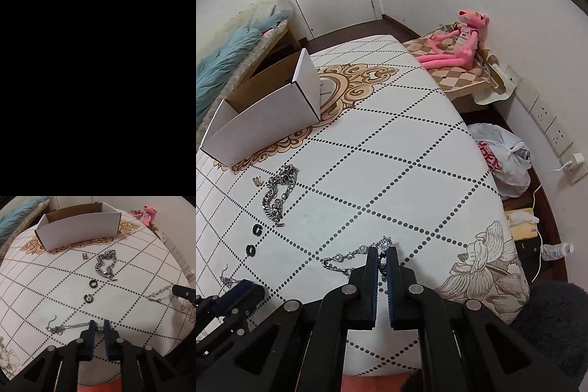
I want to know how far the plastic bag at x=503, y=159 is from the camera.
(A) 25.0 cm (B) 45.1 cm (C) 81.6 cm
B

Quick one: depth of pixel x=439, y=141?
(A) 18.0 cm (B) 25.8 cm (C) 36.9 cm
A

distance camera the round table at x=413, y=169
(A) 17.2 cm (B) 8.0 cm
A

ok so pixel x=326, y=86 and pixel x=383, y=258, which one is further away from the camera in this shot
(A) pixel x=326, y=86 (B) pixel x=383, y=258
A

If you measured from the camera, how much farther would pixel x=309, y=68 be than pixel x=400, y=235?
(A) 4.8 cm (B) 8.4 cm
A

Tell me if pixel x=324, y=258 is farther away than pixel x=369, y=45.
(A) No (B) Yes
A

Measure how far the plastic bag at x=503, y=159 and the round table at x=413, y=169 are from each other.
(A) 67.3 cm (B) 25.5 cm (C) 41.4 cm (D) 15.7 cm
C

